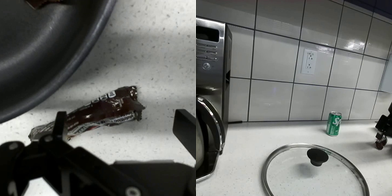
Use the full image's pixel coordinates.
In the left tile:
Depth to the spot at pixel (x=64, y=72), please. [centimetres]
13.1
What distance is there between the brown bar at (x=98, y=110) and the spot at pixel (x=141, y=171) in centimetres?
10.6
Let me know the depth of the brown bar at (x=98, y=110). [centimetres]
19.1
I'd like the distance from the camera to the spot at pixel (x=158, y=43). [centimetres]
18.5
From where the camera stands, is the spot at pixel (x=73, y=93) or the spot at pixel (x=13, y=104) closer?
spot at pixel (x=13, y=104)
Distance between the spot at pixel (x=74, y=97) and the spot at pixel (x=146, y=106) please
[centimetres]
7.9
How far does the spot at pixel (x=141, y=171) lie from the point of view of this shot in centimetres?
8.9
